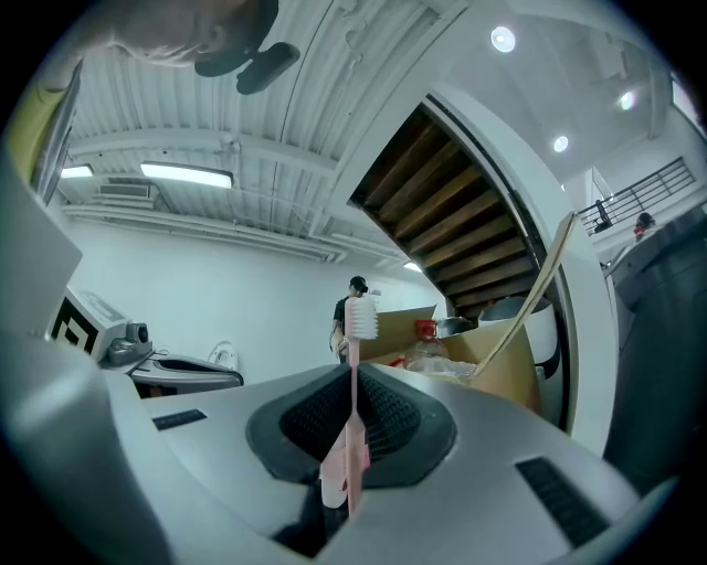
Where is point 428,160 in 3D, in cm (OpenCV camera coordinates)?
(69.8, -113.7, 130.7)

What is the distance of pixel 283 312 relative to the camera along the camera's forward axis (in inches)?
95.99

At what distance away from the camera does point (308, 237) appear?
108.49 inches

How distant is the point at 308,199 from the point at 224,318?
204.7 centimetres

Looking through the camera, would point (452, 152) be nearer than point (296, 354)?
Yes

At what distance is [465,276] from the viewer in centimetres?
199.0

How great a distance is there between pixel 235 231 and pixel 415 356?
2.642 metres

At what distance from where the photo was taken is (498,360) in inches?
9.71

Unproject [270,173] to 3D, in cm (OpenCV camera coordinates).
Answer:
(-99.0, -126.1, 165.5)

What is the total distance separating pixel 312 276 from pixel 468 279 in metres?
2.417

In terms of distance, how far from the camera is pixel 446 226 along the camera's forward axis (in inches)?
63.06

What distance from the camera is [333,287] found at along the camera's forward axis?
2973mm

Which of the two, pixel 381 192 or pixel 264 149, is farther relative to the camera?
pixel 381 192

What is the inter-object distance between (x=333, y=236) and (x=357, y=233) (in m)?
0.515

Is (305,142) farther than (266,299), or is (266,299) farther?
(266,299)

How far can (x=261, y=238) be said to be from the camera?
2.276 meters

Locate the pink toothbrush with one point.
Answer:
(351, 425)

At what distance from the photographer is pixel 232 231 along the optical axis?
2061mm
